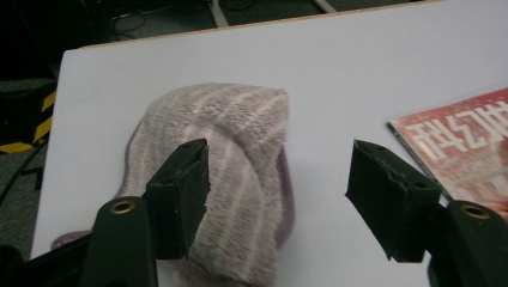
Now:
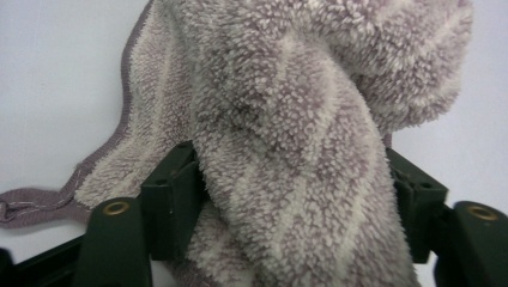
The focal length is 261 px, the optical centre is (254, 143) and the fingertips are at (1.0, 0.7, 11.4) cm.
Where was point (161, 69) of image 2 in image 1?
[144, 150]
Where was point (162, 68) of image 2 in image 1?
[144, 149]
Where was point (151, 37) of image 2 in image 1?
[141, 135]
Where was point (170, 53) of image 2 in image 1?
[149, 141]
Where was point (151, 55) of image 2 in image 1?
[140, 144]
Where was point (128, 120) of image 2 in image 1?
[127, 181]
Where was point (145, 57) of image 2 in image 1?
[137, 146]
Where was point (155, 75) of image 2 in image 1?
[141, 154]
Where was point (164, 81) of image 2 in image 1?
[145, 156]
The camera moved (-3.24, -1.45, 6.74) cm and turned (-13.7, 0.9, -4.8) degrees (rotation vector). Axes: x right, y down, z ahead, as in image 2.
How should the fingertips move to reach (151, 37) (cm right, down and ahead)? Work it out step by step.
In image 1: (141, 135)
Lens distortion: small, but there's too little parallax to triangulate reliably
Estimated depth: about 10.9 cm
Right of the camera = (x - centre x) * depth / focal length = (151 - 254) * 10.9 / 261 = -4.3 cm
Down from the camera = (y - centre y) * depth / focal length = (37 - 143) * 10.9 / 261 = -4.4 cm
Offset = (right, down, depth) - fingertips = (-4.3, -4.4, 10.9) - (1.0, 0.7, 11.4) = (-5.3, -5.1, -0.5) cm
Would the fingertips close on that exact spot? no
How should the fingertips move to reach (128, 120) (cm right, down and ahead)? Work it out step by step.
In image 1: (127, 181)
Lens distortion: small
Without the rotation = (127, 181) rotated by (13.7, -0.9, 4.8) degrees = (122, 107)
Parallax in y = 107 - 120 = -13 px
Pixels from centre = 107 - 143 = -36 px
Depth = (focal length * move down - pixels from centre * move ahead) / parallax = (261 * (-1.45) - (-36) * 6.74) / (-13) = (-378.45 - (-242.64)) / (-13) = -135.81 / (-13) = 10.4 cm
Right of the camera = (x - centre x) * depth / focal length = (128 - 254) * 10.4 / 261 = -5.0 cm
Down from the camera = (y - centre y) * depth / focal length = (120 - 143) * 10.4 / 261 = -0.9 cm
Offset = (right, down, depth) - fingertips = (-5.0, -0.9, 10.4) - (1.0, 0.7, 11.4) = (-6.0, -1.6, -1.0) cm
Would the fingertips close on that exact spot? no
